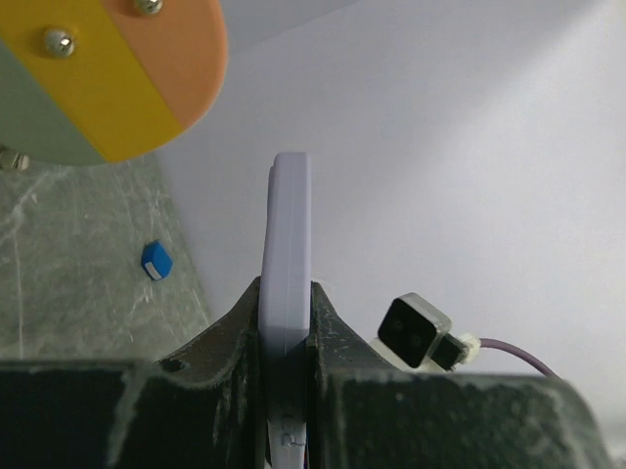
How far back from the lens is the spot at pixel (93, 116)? ~36.3cm.
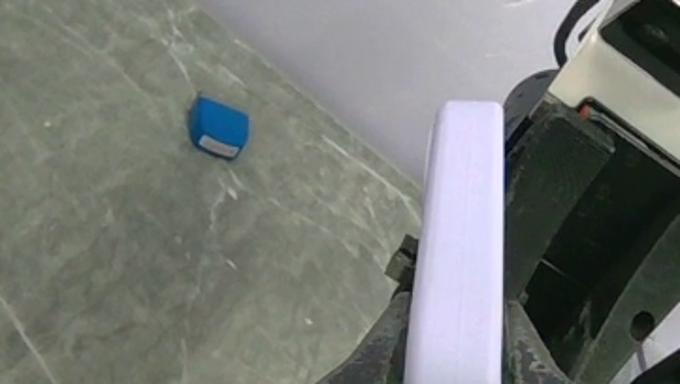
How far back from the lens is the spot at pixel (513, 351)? ~10.9cm.
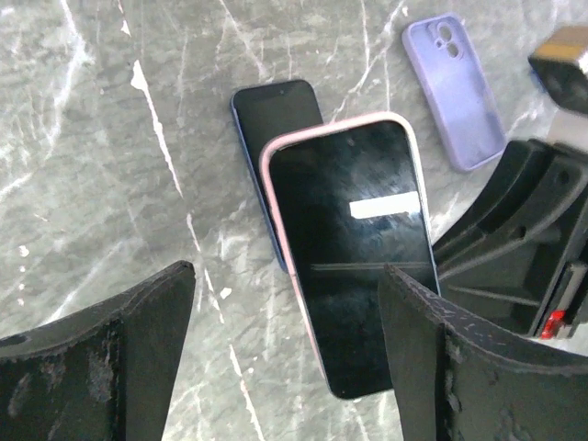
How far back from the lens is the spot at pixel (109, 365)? ~8.4cm.
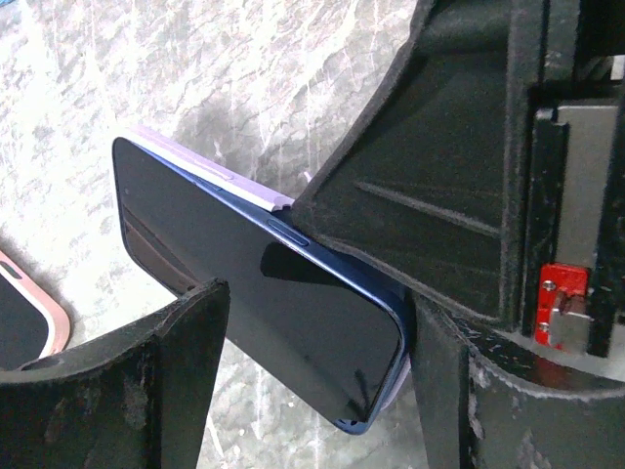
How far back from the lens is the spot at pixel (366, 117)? ~10.4cm.
